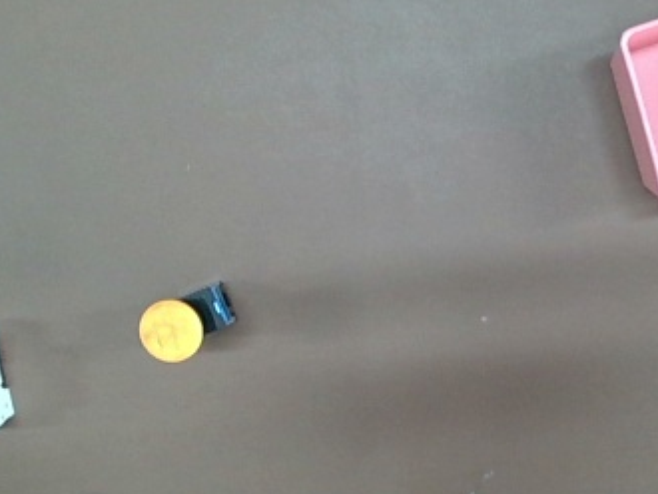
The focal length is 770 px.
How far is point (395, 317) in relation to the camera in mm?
537

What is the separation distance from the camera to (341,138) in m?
0.528

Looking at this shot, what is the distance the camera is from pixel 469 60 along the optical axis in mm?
509

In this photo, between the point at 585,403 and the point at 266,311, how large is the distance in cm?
23.4

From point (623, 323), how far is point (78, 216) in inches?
15.26

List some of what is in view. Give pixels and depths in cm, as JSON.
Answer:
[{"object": "yellow button", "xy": [170, 329], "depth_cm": 47.9}]

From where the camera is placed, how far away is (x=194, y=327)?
47.6 cm

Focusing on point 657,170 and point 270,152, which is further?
point 270,152

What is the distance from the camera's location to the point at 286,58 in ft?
1.726

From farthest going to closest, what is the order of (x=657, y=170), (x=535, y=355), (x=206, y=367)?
(x=206, y=367), (x=535, y=355), (x=657, y=170)

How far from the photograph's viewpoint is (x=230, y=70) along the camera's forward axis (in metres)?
0.533

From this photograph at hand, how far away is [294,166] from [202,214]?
73 mm

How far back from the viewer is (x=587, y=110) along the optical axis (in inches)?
19.74

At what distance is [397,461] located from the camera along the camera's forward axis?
55.0cm

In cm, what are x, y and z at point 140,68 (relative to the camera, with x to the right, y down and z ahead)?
(-12.7, -12.1, 54.1)

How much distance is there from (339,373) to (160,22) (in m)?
0.270

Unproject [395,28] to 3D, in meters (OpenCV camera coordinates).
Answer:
(0.045, -0.144, 0.513)

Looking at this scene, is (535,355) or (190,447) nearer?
(535,355)
